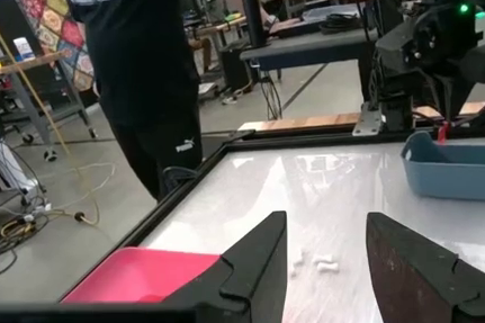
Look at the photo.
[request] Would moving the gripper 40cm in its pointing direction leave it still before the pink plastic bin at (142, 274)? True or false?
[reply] false
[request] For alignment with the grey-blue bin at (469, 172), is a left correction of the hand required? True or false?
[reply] false
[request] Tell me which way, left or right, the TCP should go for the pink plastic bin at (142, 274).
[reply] left
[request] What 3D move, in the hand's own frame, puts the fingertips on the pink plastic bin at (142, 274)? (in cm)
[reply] left by 19.2, down by 21.5, forward by 26.4
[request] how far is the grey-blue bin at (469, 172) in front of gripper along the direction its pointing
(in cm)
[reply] 32.4
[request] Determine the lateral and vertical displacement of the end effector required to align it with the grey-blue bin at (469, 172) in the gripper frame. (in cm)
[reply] right by 20.6, down by 10.8
